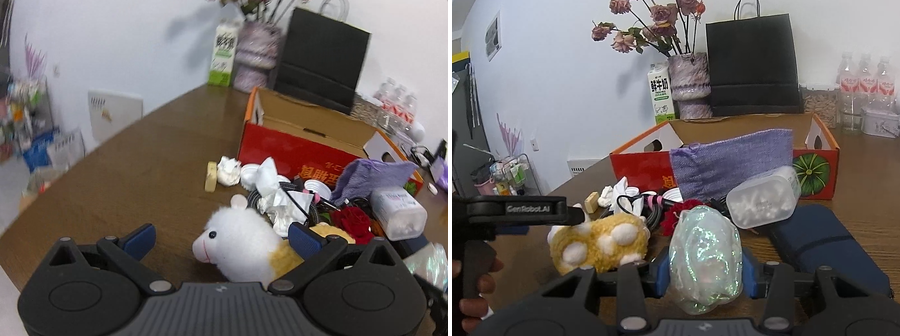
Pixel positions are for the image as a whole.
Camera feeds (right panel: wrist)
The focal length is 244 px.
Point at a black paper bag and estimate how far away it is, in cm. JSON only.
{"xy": [752, 66], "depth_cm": 59.9}
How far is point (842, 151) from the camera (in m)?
0.440
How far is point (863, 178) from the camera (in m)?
0.333
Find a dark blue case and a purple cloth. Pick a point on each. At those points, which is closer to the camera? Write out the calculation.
Dark blue case: at (827, 246), depth ≈ 18.4 cm
Purple cloth: at (732, 160), depth ≈ 27.6 cm
Depths: 18.4 < 27.6
Closer to the camera: dark blue case
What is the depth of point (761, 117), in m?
0.465
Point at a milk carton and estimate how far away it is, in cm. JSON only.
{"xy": [660, 92], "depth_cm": 75.6}
